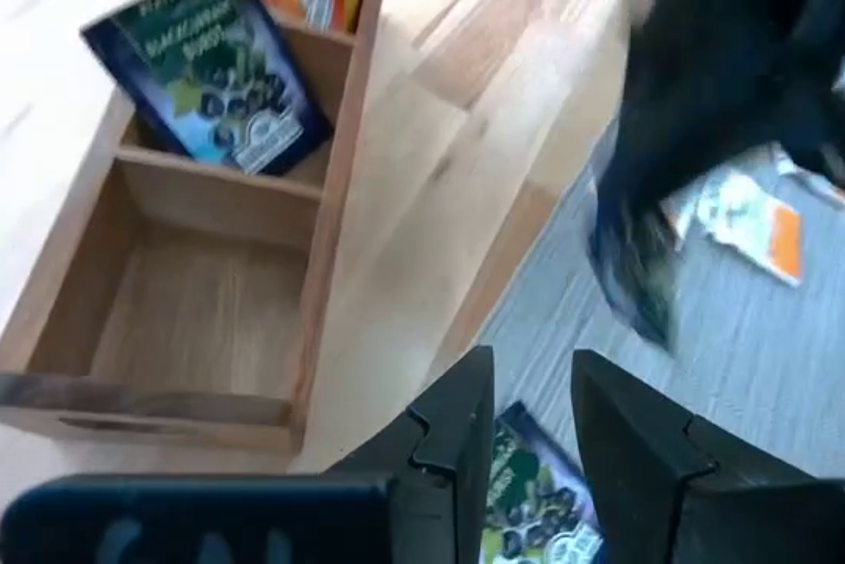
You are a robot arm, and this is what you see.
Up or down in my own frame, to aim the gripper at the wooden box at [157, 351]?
Down.

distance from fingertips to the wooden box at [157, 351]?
Approximately 15.0 cm.

